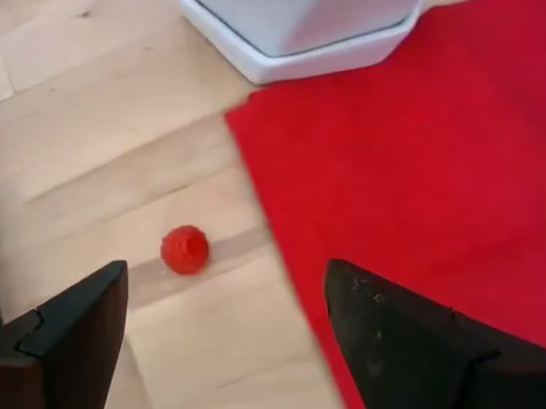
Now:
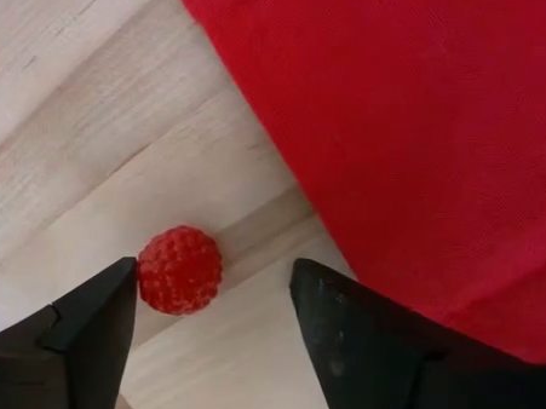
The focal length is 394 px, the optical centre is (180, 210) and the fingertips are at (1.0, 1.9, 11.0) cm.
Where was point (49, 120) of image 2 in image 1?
[132, 160]
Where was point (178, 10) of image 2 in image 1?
[223, 123]
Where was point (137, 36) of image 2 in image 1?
[198, 130]
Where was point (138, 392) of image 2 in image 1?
[138, 336]
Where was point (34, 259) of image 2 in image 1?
[94, 235]
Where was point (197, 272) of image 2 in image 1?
[200, 256]
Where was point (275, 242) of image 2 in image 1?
[247, 254]
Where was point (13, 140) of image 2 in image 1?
[106, 167]
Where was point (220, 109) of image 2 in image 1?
[233, 175]
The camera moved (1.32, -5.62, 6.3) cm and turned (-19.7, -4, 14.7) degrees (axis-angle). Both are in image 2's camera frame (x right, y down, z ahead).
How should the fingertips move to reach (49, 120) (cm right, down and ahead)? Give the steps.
Match in image 1: (132, 160)
Lens distortion: small
With the camera's turn undone = (132, 160) rotated by (19.7, 4, -14.7) degrees = (125, 25)
Shift in y = 25 - 120 = -95 px
Pixels from centre = 25 - 210 = -185 px
Depth = (focal length * move down - pixels from centre * move ahead) / shift = (394 * (-5.62) - (-185) * 6.3) / (-95) = (-2214.28 - (-1165.5)) / (-95) = -1048.78 / (-95) = 11.0 cm
Right of the camera = (x - centre x) * depth / focal length = (49 - 180) * 11.0 / 394 = -3.7 cm
Down from the camera = (y - centre y) * depth / focal length = (120 - 210) * 11.0 / 394 = -2.5 cm
Offset = (right, down, depth) - fingertips = (-3.7, -2.5, 11.0) - (1.0, 1.9, 11.0) = (-4.7, -4.4, 0.0) cm
Between the fingers? no
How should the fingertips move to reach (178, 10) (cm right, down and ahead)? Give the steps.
Match in image 1: (223, 123)
Lens distortion: small
With the camera's turn undone = (223, 123) rotated by (19.7, 4, -14.7) degrees = (213, -52)
Shift in y = -52 - 10 = -62 px
Pixels from centre = -52 - 210 = -262 px
Depth = (focal length * move down - pixels from centre * move ahead) / shift = (394 * (-5.62) - (-262) * 6.3) / (-62) = (-2214.28 - (-1650.6)) / (-62) = -563.68 / (-62) = 9.1 cm
Right of the camera = (x - centre x) * depth / focal length = (178 - 180) * 9.1 / 394 = 0.0 cm
Down from the camera = (y - centre y) * depth / focal length = (10 - 210) * 9.1 / 394 = -4.6 cm
Offset = (right, down, depth) - fingertips = (0.0, -4.6, 9.1) - (1.0, 1.9, 11.0) = (-1.0, -6.5, -1.9) cm
Between the fingers? no
